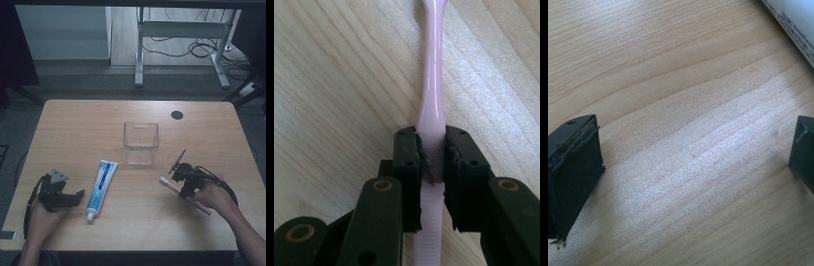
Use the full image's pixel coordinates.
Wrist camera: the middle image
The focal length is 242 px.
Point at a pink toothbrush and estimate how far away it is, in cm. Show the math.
Location: (431, 106)
Opposite edges: (416, 132), (444, 133)
Size in the image = √((444 - 416)² + (133 - 132)²) = 28 px
Actual size ≈ 1.1 cm
Depth = focal length × actual size / size in the image = 242 × 1.1 / 28 = 9.5 cm
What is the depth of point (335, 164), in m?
0.11
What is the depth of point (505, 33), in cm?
10.3
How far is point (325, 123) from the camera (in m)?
0.11
